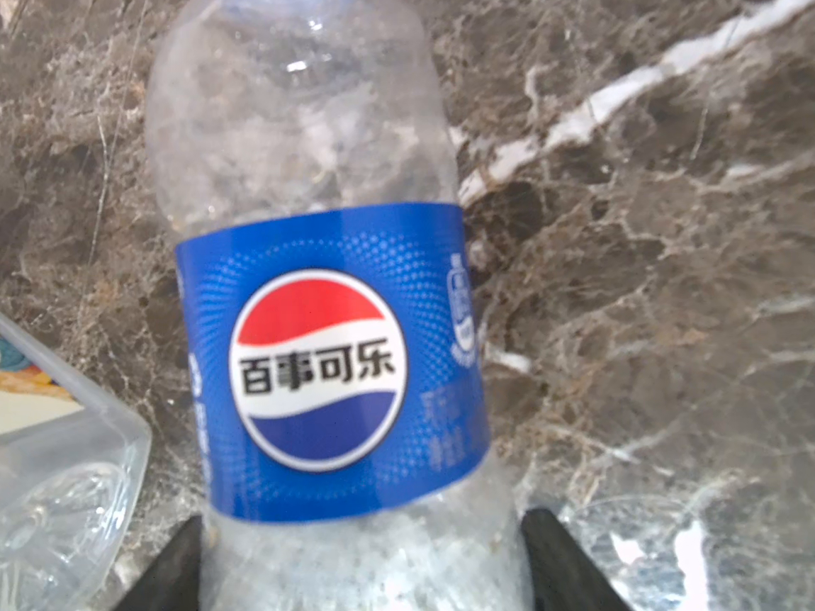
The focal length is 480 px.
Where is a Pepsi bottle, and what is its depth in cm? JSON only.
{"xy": [368, 587], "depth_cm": 6.7}
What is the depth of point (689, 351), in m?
0.107
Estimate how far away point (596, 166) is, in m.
0.110
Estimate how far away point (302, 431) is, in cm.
6.9
